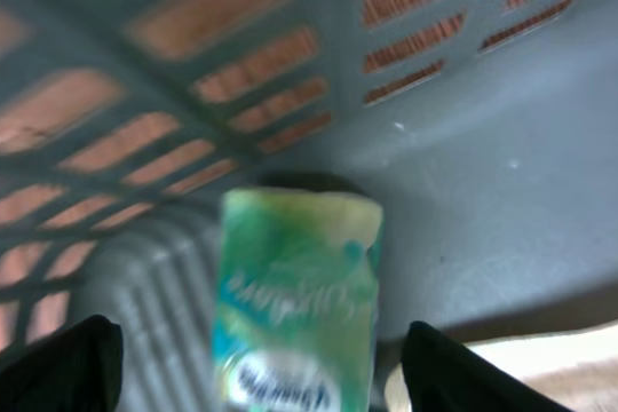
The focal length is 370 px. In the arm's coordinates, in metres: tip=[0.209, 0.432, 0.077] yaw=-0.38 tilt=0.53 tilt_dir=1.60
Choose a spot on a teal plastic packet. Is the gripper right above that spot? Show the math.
Teal plastic packet: at (299, 286)
Where the gripper would land: (274, 314)
Offset right in the image: about 0.008 m
Offset up in the image: about 0.009 m
Image right, in the arm's axes = (cos(yaw), sin(yaw)) = (cos(-0.38), sin(-0.38)) = (0.929, -0.371)
Image up, in the arm's axes = (-sin(yaw), cos(yaw)) = (0.371, 0.929)
Move = offset right * image right + offset up * image up = 0.008 * (0.929, -0.371) + 0.009 * (0.371, 0.929) = (0.011, 0.005) m
Goal = tip + move = (0.209, 0.432) + (0.011, 0.005) = (0.220, 0.437) m
Length of the move = sqrt(0.011^2 + 0.005^2) = 0.012 m
Lined up (within 0.02 m)? 0.012 < 0.02, so yes
